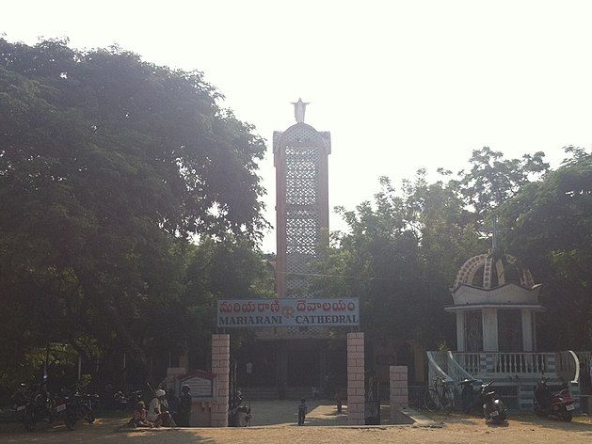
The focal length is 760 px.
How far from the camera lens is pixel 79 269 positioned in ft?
53.9

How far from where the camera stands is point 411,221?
27372mm

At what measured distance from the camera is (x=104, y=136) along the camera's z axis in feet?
50.3

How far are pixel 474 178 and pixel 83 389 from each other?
63.9ft

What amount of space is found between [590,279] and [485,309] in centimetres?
278

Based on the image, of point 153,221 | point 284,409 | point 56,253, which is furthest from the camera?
point 284,409

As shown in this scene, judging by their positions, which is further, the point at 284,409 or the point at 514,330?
the point at 284,409

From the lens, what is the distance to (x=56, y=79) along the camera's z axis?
17.0 meters

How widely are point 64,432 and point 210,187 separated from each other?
6.76 metres

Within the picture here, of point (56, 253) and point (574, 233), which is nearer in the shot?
point (56, 253)

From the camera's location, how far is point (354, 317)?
18189 mm

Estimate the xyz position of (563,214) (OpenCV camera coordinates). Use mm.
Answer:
(6666, -199, 18699)

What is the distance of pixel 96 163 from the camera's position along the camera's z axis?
14.6 meters

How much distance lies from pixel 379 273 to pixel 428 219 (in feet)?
9.52

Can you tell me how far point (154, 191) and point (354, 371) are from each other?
6.46m

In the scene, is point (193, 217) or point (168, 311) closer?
point (193, 217)

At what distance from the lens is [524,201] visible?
2058 centimetres

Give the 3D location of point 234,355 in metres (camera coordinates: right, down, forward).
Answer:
(-2.96, 6.46, 36.74)

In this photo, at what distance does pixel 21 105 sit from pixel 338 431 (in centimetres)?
849

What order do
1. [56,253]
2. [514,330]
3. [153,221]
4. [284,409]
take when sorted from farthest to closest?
[284,409], [514,330], [153,221], [56,253]

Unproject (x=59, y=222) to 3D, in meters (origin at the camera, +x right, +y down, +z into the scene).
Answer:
(-4.18, 0.01, 13.48)

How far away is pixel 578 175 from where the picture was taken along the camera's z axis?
18.8 metres

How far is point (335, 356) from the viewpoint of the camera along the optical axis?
37057 mm
